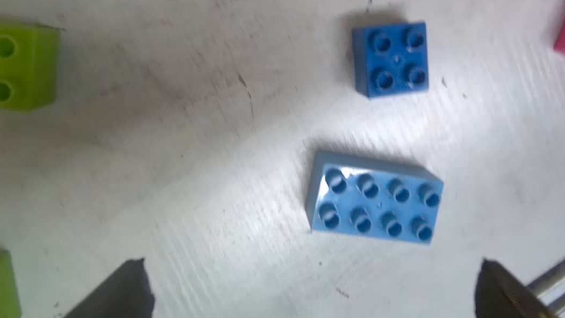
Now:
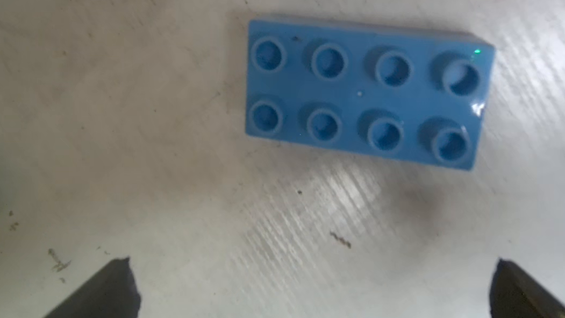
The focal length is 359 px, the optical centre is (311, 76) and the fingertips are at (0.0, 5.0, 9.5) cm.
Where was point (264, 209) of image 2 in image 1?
[294, 278]
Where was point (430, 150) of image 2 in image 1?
[415, 236]
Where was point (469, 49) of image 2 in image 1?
[434, 183]
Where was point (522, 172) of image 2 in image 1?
[445, 243]
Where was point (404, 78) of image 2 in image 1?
[406, 198]
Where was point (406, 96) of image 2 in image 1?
[405, 206]
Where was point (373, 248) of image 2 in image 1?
[362, 296]
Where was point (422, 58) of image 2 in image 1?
[414, 186]
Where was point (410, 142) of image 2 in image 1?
[406, 232]
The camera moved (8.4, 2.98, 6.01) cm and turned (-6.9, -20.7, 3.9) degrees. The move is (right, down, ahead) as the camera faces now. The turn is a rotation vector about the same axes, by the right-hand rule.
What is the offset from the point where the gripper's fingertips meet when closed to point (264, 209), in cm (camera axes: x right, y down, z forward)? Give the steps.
Match in image 1: (294, 278)
Lens distortion: small
Corrected for the turn = (294, 278) rotated by (6.9, 20.7, -3.9) degrees = (437, 230)
Shift in x = 437 - 264 = 173 px
Pixels from centre = 437 - 311 = 126 px
Depth = (focal length * move right - pixels from centre * move ahead) / shift = (359 * 8.4 - 126 * 6.01) / 173 = (3015.6 - 757.26) / 173 = 2258.34 / 173 = 13.1 cm
Right of the camera: about -1.7 cm
Down from the camera: about 4.6 cm
From the fingertips = (right, down, depth) - fingertips = (-1.7, 4.6, 13.1) - (0.0, 5.0, 9.5) = (-1.7, -0.4, 3.6) cm
If I closed now, would that point be between the fingertips? no
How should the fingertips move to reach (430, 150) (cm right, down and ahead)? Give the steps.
Match in image 1: (415, 236)
Lens distortion: small
Corrected for the turn = (415, 236) rotated by (6.9, 20.7, -3.9) degrees = (582, 199)
Shift in x = 582 - 430 = 152 px
Pixels from centre = 582 - 311 = 271 px
Depth = (focal length * move right - pixels from centre * move ahead) / shift = (359 * 8.4 - 271 * 6.01) / 152 = (3015.6 - 1628.71) / 152 = 1386.89 / 152 = 9.1 cm
Right of the camera = (x - centre x) * depth / focal length = (430 - 311) * 9.1 / 359 = 3.0 cm
Down from the camera = (y - centre y) * depth / focal length = (150 - 76) * 9.1 / 359 = 1.9 cm
From the fingertips = (right, down, depth) - fingertips = (3.0, 1.9, 9.1) - (0.0, 5.0, 9.5) = (3.0, -3.1, -0.4) cm
If I closed now, would that point be between the fingertips? no
